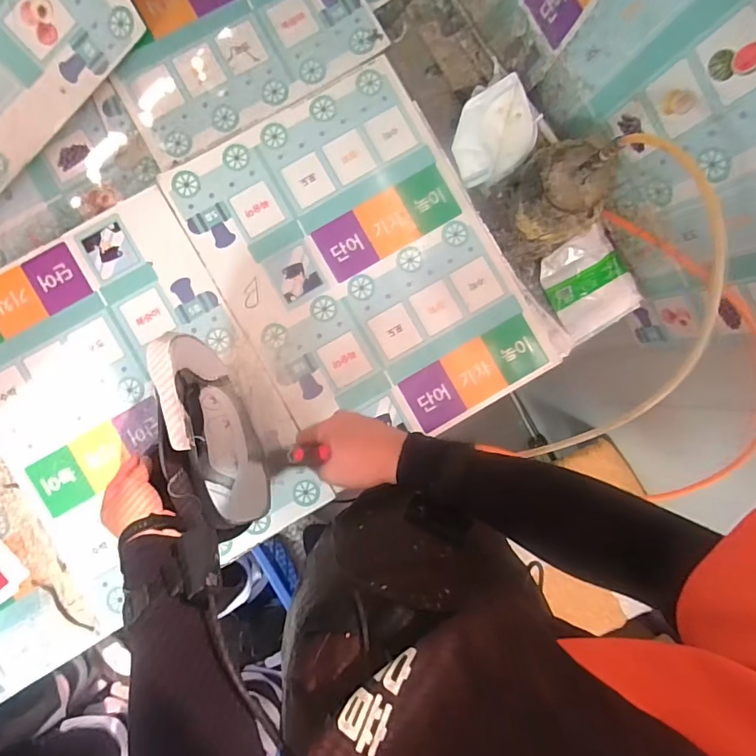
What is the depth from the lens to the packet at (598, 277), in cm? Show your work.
Opposite edges: (564, 244), (613, 324)
Physical span parallel to the image plane ≈ 14.2 cm
Span in pixels = sqrt((613 - 564)^2 + (324 - 244)^2) = 94 px
Focal length ≈ 470 px
Depth = focal length * physical span / span in pixels = 470 * 14.2 / 94 = 71.0 cm
